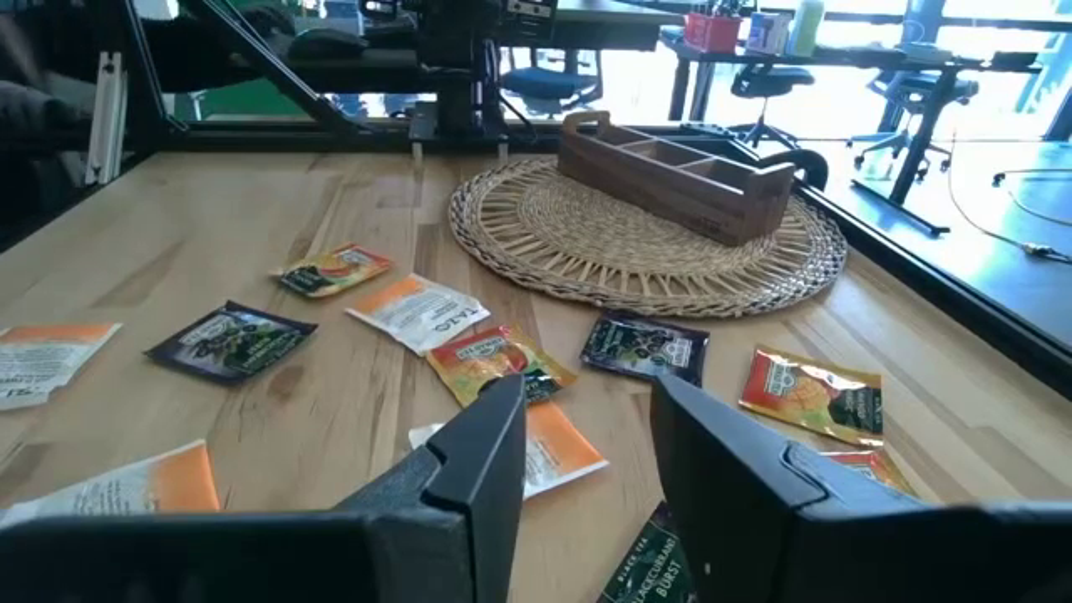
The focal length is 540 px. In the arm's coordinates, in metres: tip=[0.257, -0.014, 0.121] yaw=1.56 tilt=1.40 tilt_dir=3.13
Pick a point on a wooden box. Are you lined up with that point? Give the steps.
Wooden box: at (724, 198)
Going straight down, the gripper lands: below the picture
Offset right in the picture ≈ 0.147 m
Offset up in the picture ≈ 0.374 m
Picture right, in the arm's axes = (cos(yaw), sin(yaw)) = (cos(1.56), sin(1.56)) = (0.011, 1.000)
Picture up, in the arm's axes = (-sin(yaw), cos(yaw)) = (-1.000, 0.011)
Move = offset right × picture right + offset up × picture up = 0.147 × (0.011, 1.000) + 0.374 × (-1.000, 0.011) = (-0.372, 0.151) m
New position = tip + move = (0.257, -0.014) + (-0.372, 0.151) = (-0.115, 0.137) m
Length of the move = √((-0.372)² + 0.151²) = 0.401 m
Lined up (within 0.02 m)? 0.401 ≥ 0.02, so no
